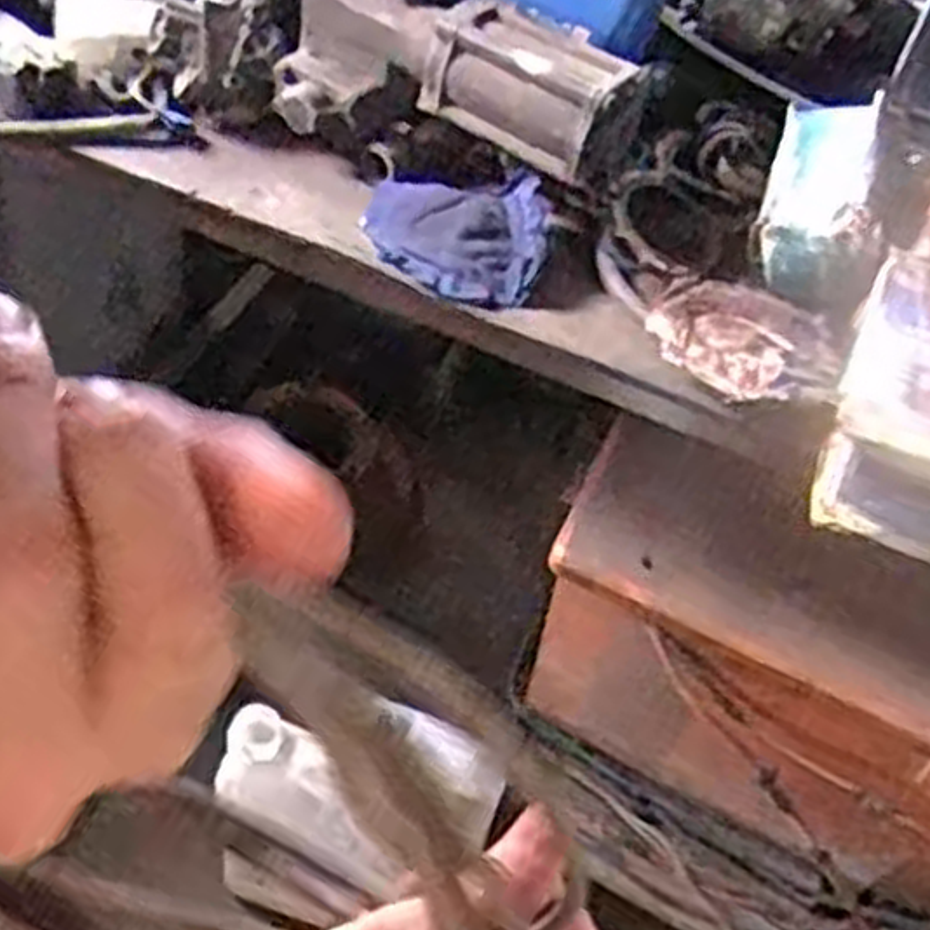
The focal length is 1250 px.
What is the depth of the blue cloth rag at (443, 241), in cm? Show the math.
Edges: (361, 231), (549, 231)
Real size ~ 14.9 cm
Size in the image = 549 - 361 = 188 px
Depth = focal length * real size / size in the image = 1250 * 14.9 / 188 = 99.1 cm
